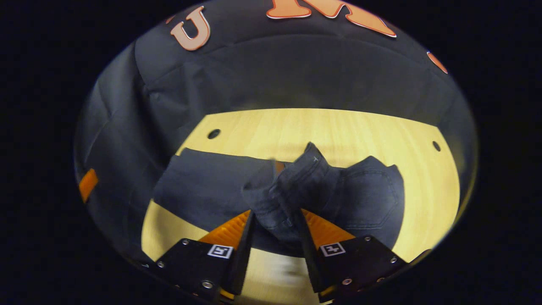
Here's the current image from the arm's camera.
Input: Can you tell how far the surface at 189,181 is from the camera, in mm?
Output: About 315 millimetres
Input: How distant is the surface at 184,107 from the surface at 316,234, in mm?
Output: About 694 millimetres
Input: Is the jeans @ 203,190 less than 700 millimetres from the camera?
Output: Yes
